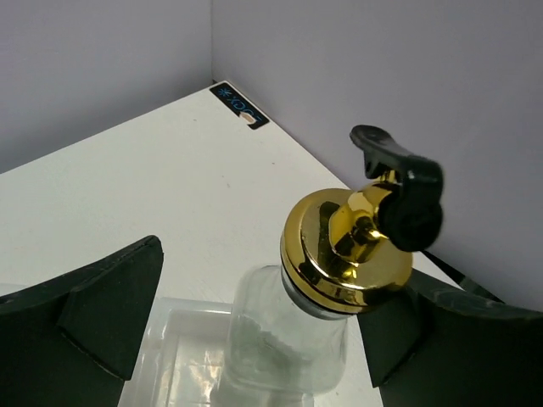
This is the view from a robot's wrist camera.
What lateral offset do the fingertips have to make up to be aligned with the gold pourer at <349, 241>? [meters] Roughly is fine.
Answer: 0.03 to the right
